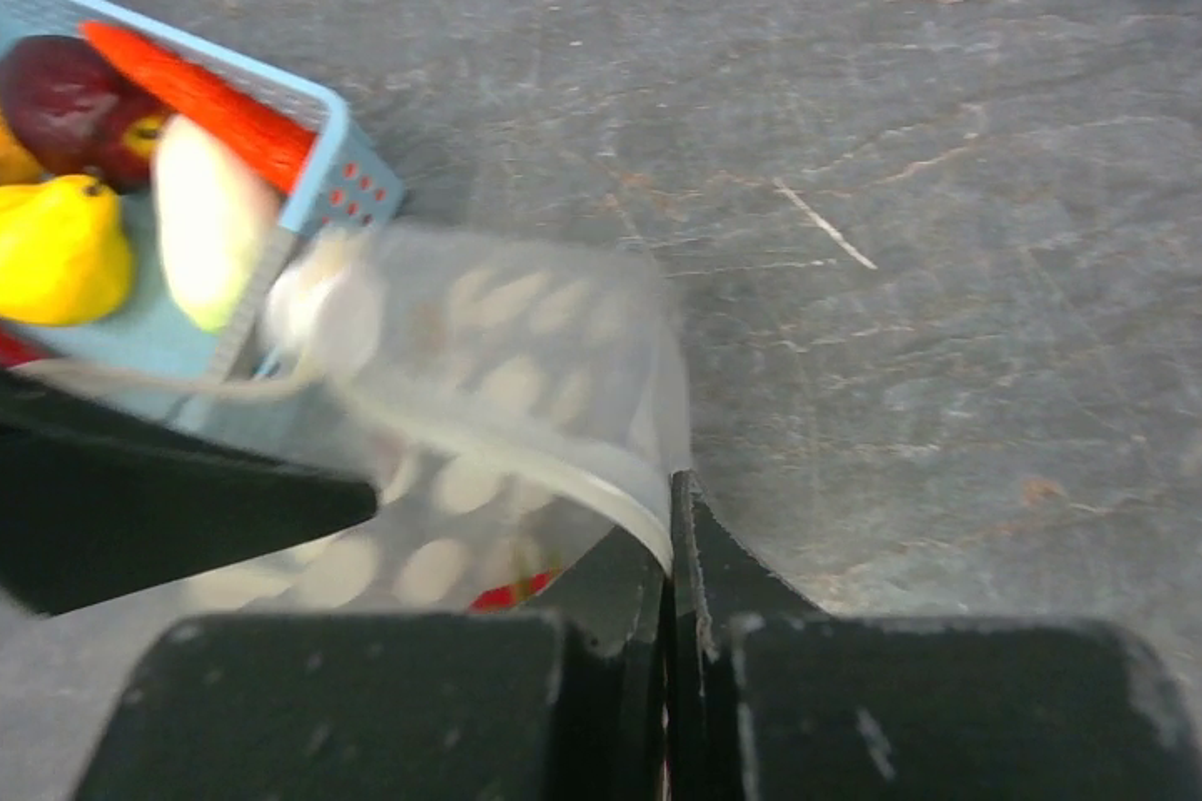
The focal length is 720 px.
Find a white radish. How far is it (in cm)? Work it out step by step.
Location: (209, 217)
Opposite edges: (167, 286), (231, 152)
Size in pixels = sqrt((231 - 167)**2 + (286 - 152)**2) = 148 px
Actual size ~ 7.4 cm
Depth = focal length * actual size / size in pixels = 720 * 7.4 / 148 = 36.0 cm
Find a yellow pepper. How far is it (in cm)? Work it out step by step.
Location: (50, 251)
Opposite edges: (55, 177), (55, 324)
Size in pixels = 324 - 177 = 147 px
Actual size ~ 7.4 cm
Depth = focal length * actual size / size in pixels = 720 * 7.4 / 147 = 36.2 cm
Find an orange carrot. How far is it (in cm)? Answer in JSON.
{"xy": [209, 100], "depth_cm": 34.4}
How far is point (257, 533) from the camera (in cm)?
17.4
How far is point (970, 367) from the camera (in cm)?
35.4
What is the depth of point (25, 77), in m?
0.354
